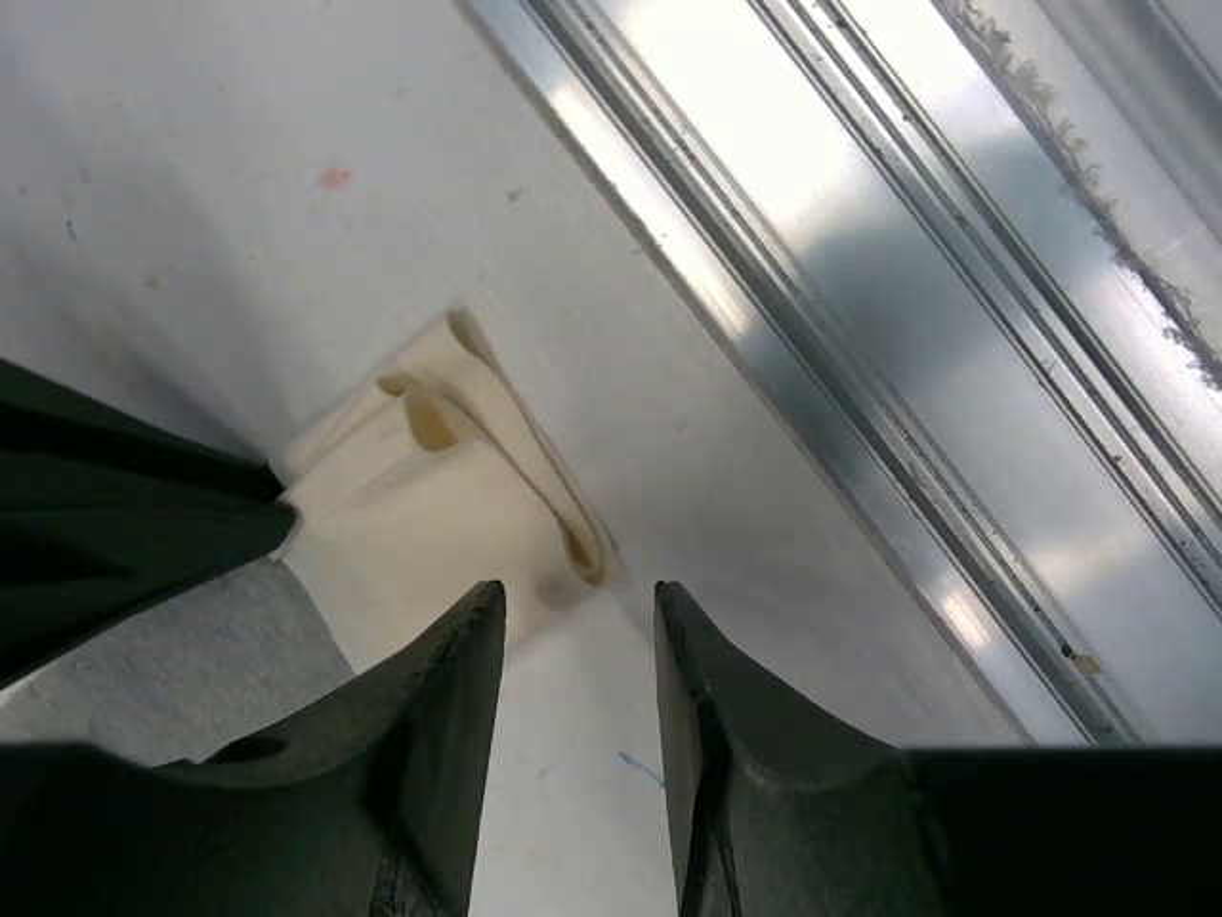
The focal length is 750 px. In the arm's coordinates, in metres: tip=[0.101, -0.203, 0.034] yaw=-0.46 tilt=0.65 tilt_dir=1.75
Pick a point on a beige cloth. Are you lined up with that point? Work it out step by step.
Beige cloth: at (426, 491)
Where the gripper would land if lowered vertically: (627, 542)
Gap right in the picture ≈ -0.055 m
Gap up in the picture ≈ 0.004 m
Picture right, in the arm's axes = (cos(yaw), sin(yaw)) = (cos(-0.46), sin(-0.46)) = (0.896, -0.444)
Picture up, in the arm's axes = (-sin(yaw), cos(yaw)) = (0.444, 0.896)
Move = gap right × picture right + gap up × picture up = -0.055 × (0.896, -0.444) + 0.004 × (0.444, 0.896) = (-0.048, 0.028) m
New position = tip + move = (0.101, -0.203) + (-0.048, 0.028) = (0.053, -0.175) m
Length of the move = √((-0.048)² + 0.028²) = 0.056 m
Lined up (within 0.02 m)? 0.056 ≥ 0.02, so no
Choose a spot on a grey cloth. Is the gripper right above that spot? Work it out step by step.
Grey cloth: at (235, 654)
Where the gripper would land if lowered vertically: (627, 542)
Gap right in the picture ≈ -0.134 m
Gap up in the picture ≈ -0.064 m
Picture right, in the arm's axes = (cos(yaw), sin(yaw)) = (cos(-0.46), sin(-0.46)) = (0.896, -0.444)
Picture up, in the arm's axes = (-sin(yaw), cos(yaw)) = (0.444, 0.896)
Move = gap right × picture right + gap up × picture up = -0.134 × (0.896, -0.444) + (-0.064) × (0.444, 0.896) = (-0.148, 0.002) m
New position = tip + move = (0.101, -0.203) + (-0.148, 0.002) = (-0.047, -0.201) m
Length of the move = √((-0.148)² + 0.002²) = 0.148 m
Lined up (within 0.02 m)? 0.148 ≥ 0.02, so no
